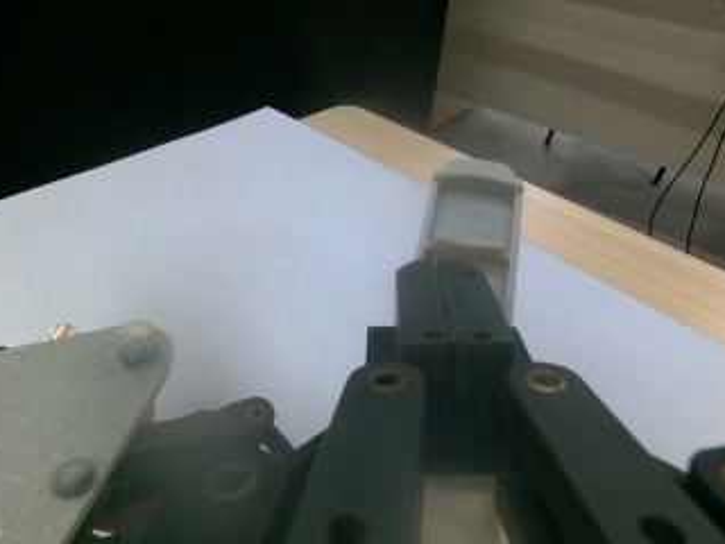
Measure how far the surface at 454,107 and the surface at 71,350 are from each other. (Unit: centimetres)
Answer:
205.4 cm
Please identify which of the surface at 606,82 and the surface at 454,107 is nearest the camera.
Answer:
The surface at 606,82
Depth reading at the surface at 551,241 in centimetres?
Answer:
36.4 cm
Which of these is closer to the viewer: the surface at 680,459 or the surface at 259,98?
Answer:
The surface at 680,459
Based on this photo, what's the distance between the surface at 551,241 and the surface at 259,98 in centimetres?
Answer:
63.7 cm
